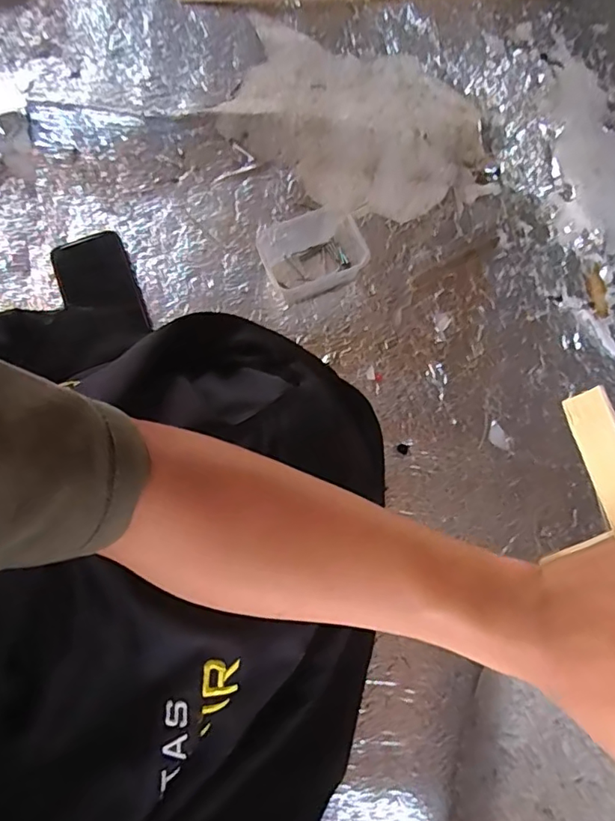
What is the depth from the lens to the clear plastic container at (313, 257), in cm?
59.4
